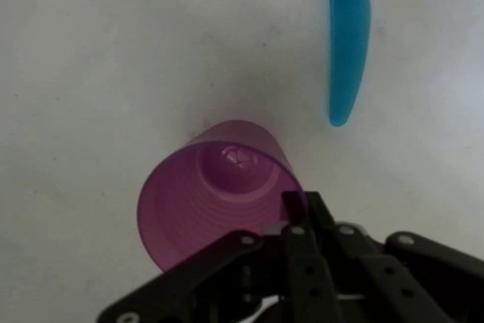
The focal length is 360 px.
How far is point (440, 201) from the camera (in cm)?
24.9
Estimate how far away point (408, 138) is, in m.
0.229
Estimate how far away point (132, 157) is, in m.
0.233
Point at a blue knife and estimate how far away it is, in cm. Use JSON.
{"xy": [348, 63], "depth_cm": 20.6}
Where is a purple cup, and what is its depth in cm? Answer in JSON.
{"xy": [211, 196], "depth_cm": 21.9}
